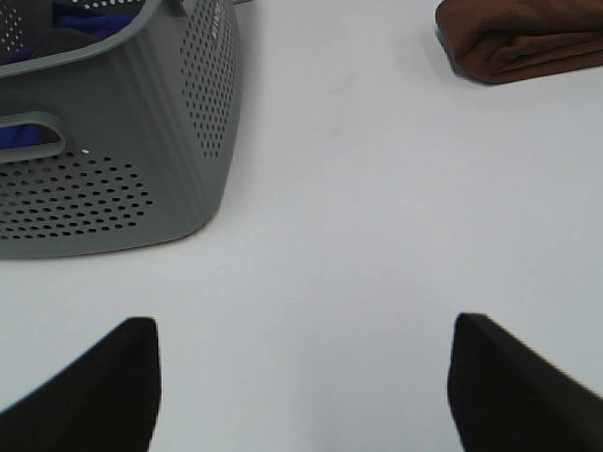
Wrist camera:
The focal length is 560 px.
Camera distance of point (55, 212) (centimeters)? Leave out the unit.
42.2
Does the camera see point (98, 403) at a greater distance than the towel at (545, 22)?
No.
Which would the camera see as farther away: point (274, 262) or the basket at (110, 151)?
point (274, 262)
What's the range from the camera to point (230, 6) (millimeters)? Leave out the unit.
574
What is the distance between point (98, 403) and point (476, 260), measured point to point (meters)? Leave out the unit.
0.367
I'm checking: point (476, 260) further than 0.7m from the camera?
No.
